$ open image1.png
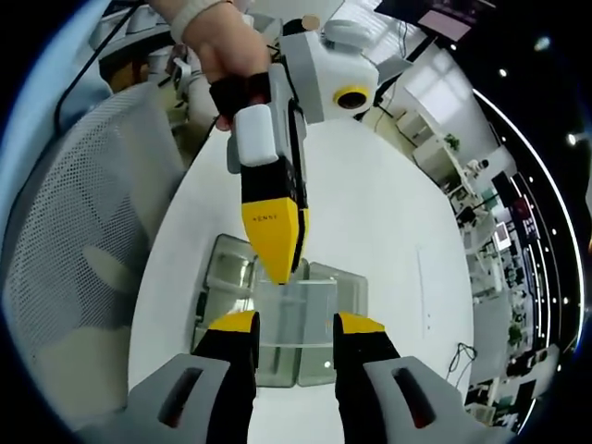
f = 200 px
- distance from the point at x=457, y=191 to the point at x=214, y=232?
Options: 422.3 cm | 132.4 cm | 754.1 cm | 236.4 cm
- 422.3 cm
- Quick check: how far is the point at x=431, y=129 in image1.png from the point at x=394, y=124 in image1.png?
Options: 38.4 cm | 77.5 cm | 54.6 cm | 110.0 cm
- 110.0 cm
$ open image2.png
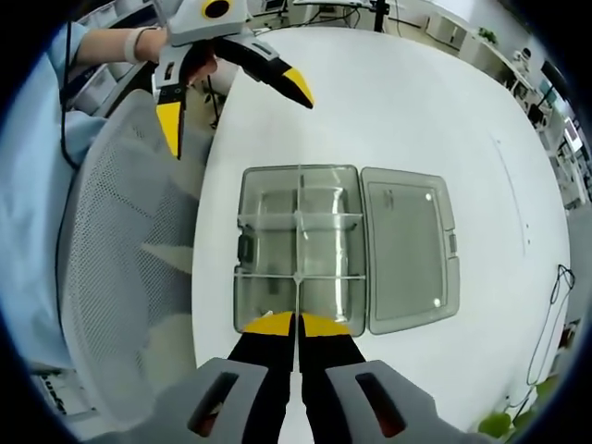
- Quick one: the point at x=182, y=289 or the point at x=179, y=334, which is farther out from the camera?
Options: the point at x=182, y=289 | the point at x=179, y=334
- the point at x=182, y=289
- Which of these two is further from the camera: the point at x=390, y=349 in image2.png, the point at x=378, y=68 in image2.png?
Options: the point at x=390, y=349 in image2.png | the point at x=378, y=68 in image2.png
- the point at x=378, y=68 in image2.png
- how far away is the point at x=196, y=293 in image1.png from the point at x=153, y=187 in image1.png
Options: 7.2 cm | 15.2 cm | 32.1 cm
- 15.2 cm
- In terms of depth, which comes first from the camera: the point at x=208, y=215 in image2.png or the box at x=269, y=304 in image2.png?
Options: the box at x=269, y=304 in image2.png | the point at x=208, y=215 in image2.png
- the box at x=269, y=304 in image2.png
